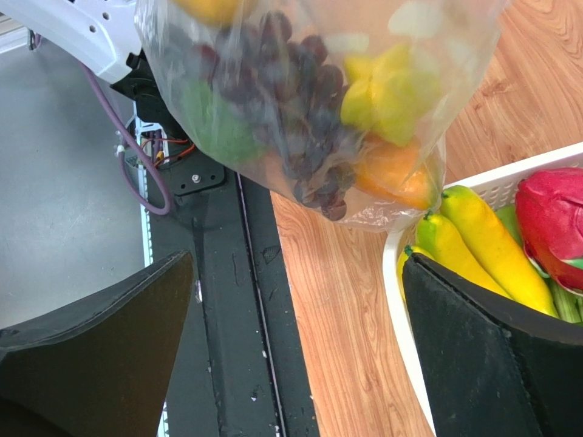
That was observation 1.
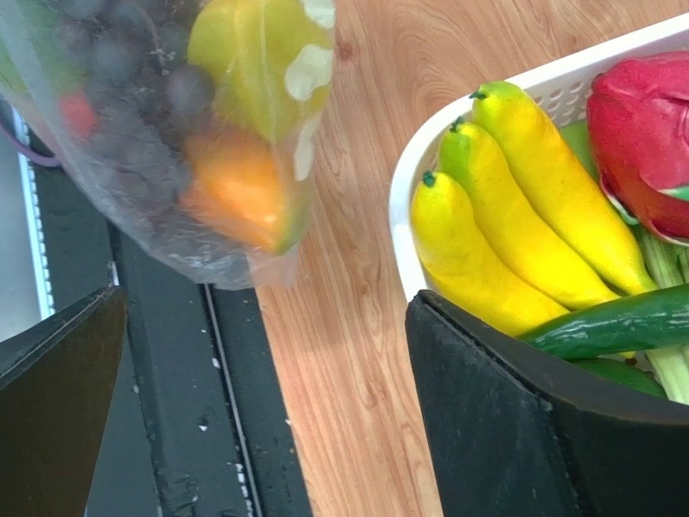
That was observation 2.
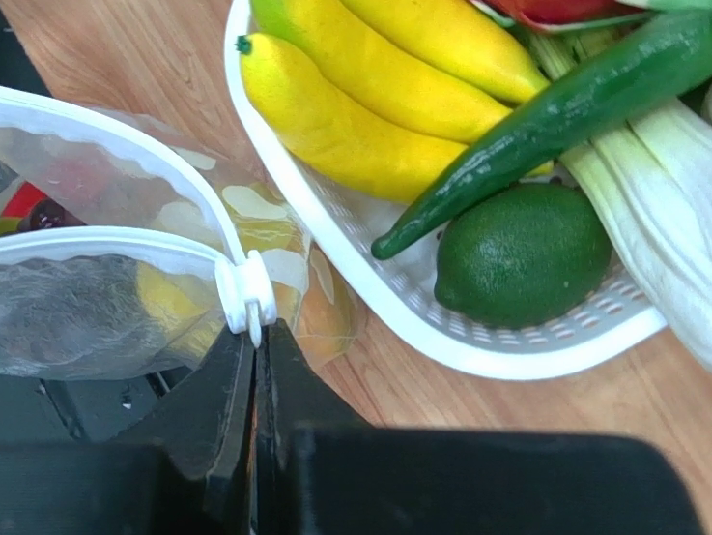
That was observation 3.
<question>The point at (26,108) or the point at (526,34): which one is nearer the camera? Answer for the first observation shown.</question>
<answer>the point at (526,34)</answer>
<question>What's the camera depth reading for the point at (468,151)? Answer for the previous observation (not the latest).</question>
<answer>about 27.0 cm</answer>
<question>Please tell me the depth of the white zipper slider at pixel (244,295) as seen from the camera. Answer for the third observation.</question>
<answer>about 12.6 cm</answer>
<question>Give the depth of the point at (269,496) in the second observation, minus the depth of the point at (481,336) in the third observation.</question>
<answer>7.9 cm</answer>
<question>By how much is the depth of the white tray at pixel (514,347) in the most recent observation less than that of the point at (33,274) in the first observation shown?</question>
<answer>22.2 cm</answer>
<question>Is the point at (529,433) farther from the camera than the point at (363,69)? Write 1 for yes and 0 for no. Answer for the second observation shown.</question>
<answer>0</answer>
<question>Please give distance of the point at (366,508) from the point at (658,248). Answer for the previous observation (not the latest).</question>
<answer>about 23.6 cm</answer>
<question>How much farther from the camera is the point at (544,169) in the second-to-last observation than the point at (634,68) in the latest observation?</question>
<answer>5.1 cm</answer>
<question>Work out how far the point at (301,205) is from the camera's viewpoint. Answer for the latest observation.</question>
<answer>about 28.2 cm</answer>
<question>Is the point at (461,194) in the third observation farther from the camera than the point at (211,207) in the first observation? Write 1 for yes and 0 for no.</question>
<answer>0</answer>
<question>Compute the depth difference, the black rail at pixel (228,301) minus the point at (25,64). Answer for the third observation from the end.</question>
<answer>about -19.6 cm</answer>
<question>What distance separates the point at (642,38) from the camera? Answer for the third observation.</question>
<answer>about 26.5 cm</answer>
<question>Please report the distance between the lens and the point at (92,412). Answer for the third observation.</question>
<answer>about 36.4 cm</answer>
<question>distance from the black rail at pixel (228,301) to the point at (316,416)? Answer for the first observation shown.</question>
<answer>about 15.0 cm</answer>
